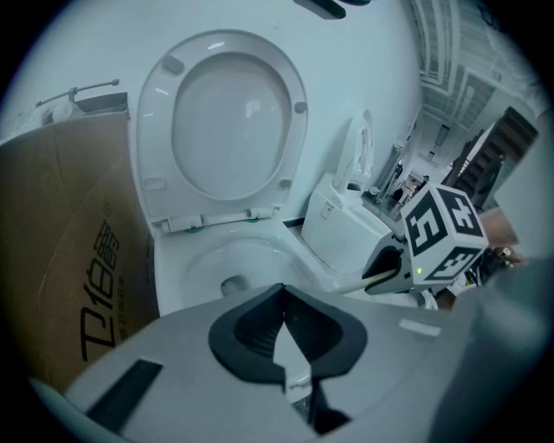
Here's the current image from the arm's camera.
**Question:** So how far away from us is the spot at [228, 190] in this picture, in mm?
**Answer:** about 292 millimeters

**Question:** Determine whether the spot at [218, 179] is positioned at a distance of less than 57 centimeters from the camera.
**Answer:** yes

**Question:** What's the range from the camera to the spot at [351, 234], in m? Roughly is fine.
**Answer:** about 0.71 meters

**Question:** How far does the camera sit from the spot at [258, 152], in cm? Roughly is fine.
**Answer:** about 28 centimeters

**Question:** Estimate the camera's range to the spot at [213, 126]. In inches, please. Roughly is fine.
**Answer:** about 8 inches

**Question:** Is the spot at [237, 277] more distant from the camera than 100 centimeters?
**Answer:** no

